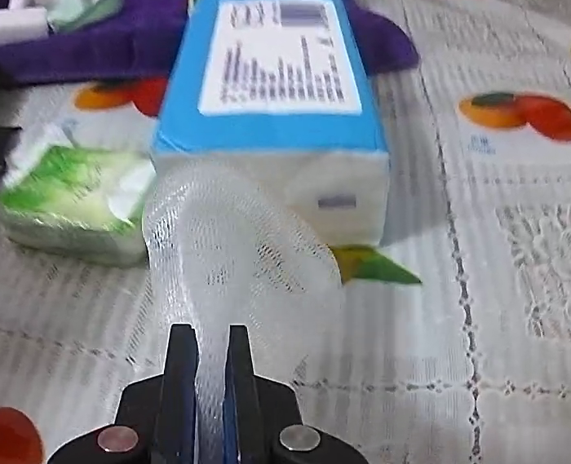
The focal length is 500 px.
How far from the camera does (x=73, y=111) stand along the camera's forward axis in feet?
0.972

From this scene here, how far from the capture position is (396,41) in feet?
1.067

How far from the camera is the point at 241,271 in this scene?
0.135m

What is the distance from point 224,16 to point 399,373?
19.6cm

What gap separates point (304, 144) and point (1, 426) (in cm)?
15.5

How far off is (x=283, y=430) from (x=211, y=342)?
42 millimetres

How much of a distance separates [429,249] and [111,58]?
234 mm

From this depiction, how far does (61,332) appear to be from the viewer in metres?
0.186

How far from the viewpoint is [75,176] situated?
0.711ft

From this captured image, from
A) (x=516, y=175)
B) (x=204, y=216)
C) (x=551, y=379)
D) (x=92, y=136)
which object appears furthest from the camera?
(x=92, y=136)

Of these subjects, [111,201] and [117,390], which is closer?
[117,390]

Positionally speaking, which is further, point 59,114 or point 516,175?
point 59,114

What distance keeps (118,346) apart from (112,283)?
3.2 centimetres

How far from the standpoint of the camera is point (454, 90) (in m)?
0.307

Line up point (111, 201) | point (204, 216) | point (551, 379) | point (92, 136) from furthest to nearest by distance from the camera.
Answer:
point (92, 136) > point (111, 201) > point (551, 379) > point (204, 216)

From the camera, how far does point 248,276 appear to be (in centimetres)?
13.6

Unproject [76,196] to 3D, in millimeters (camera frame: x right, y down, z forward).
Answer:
(-91, -15, 206)

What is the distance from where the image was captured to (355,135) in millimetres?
182

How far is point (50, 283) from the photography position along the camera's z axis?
7.97 inches

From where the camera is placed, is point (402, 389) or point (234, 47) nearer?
point (402, 389)

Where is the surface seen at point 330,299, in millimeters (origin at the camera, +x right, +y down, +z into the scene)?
(15, 21, 158)

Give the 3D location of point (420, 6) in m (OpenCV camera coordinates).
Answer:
(0.127, -0.199, 0.409)

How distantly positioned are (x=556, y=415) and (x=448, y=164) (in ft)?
0.466
